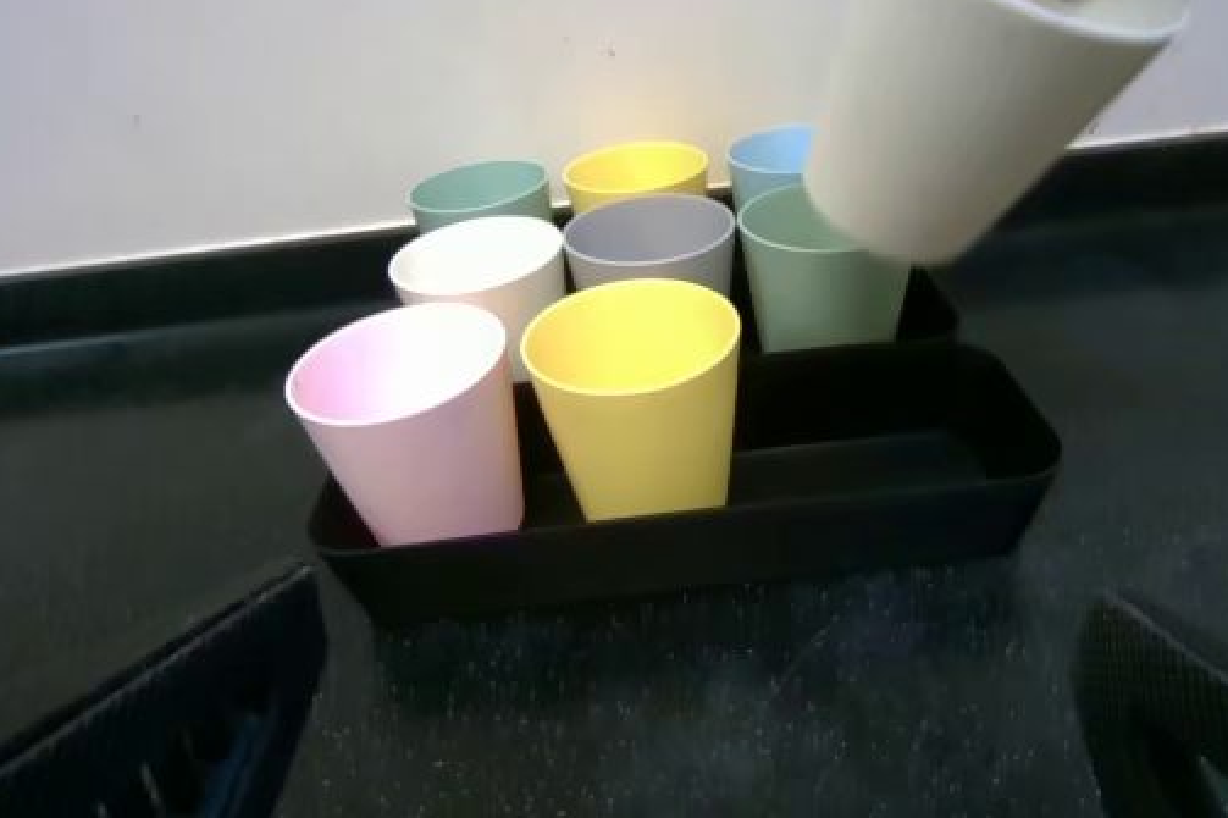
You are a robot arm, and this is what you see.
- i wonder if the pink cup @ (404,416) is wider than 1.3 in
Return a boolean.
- true
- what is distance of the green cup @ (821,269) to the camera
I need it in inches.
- Approximately 12.6 in.
